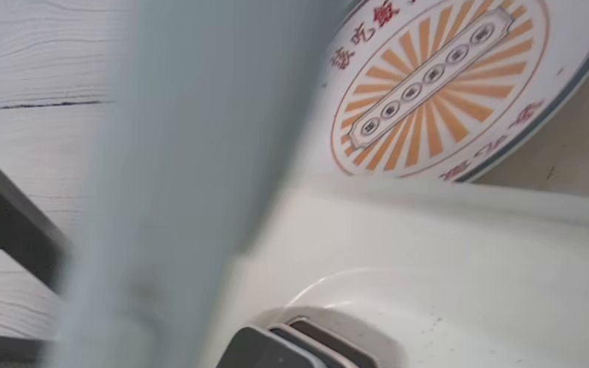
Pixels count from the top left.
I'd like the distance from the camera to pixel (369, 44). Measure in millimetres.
The depth is 384 mm.

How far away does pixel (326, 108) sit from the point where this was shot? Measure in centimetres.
Maybe 37.9 cm.

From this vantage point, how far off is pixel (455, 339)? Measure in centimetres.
I'd say 24.8 cm.

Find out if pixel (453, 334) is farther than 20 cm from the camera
Yes

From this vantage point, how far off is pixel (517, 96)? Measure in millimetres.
About 293 mm from the camera.

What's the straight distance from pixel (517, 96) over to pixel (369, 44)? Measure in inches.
Roughly 4.6 in in a straight line.

